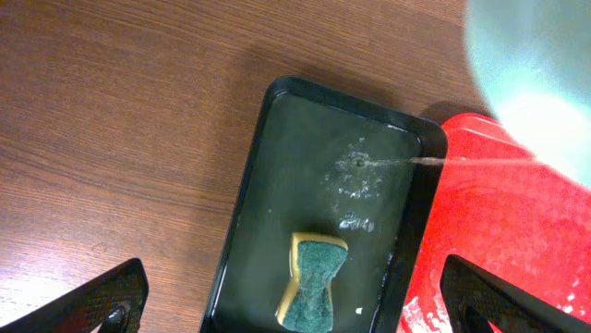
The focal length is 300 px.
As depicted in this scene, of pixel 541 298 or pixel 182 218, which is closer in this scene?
pixel 182 218

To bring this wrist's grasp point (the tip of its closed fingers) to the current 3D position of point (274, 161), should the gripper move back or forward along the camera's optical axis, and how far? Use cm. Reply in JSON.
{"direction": "forward", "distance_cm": 21.7}

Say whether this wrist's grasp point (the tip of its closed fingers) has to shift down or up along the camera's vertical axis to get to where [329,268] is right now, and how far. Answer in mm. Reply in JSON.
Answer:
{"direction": "down", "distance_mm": 67}

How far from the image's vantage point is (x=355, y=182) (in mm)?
325

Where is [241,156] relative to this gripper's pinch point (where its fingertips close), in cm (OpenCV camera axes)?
(-5.6, -4.5, 21.6)

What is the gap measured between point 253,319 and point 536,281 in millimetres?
340

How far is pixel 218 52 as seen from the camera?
0.306 m

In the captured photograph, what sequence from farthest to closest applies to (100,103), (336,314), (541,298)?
(541,298), (336,314), (100,103)

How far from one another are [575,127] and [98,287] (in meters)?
0.497

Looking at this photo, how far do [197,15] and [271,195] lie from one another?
19.8 cm

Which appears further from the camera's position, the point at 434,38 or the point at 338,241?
the point at 434,38

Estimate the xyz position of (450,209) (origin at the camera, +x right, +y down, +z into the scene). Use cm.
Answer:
(17.6, 4.8, 34.3)

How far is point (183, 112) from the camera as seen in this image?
30.2 cm

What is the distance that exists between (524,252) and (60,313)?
444 mm

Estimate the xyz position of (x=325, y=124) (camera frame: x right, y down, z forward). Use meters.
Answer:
(0.030, -0.045, 0.319)

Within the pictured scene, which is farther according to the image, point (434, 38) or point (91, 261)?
point (434, 38)

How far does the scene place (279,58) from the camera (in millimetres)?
315

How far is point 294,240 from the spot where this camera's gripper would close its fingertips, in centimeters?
20.9

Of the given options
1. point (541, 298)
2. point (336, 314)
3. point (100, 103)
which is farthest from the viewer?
point (541, 298)

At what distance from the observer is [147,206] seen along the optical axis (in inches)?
11.77

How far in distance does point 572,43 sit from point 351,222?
1.155 ft

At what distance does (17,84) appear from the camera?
280 mm

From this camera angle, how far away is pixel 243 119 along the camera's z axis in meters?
0.311

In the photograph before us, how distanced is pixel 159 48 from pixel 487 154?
0.378 meters

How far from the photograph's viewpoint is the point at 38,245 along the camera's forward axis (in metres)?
0.285

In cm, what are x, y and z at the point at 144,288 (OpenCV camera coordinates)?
(-4.9, 3.9, 9.5)

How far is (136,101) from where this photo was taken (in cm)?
29.5
